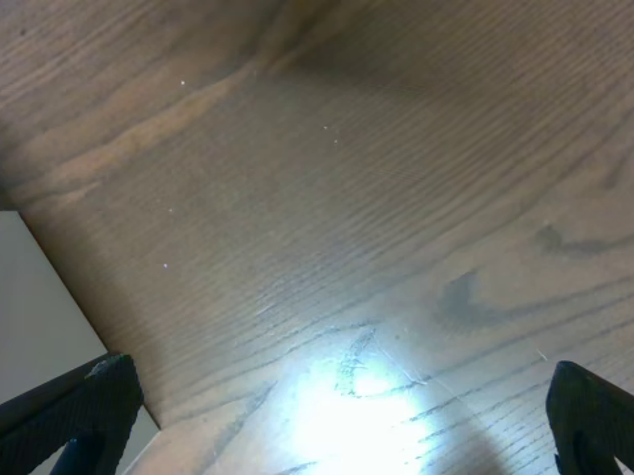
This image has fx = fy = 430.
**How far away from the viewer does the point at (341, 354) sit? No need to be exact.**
Roughly 29 cm.

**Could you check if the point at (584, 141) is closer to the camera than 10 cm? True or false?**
False.

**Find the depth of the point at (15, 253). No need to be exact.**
Roughly 28 cm.

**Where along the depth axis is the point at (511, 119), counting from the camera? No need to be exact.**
Roughly 27 cm.

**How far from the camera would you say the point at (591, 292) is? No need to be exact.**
Roughly 27 cm.

